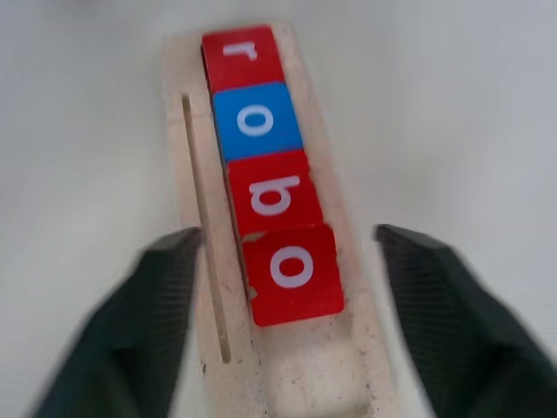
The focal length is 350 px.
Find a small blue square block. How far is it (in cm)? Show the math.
Position in the image: (256, 117)
Endpoints: (217, 128), (294, 114)
Size in pixels = √((294 − 217)² + (128 − 114)²) = 78 px
Physical size ≈ 2.8 cm
Depth = focal length × physical size / size in pixels = 350 × 2.8 / 78 = 12.6 cm
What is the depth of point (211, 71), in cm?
13.2
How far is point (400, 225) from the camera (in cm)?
13.1
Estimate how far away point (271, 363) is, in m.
0.104
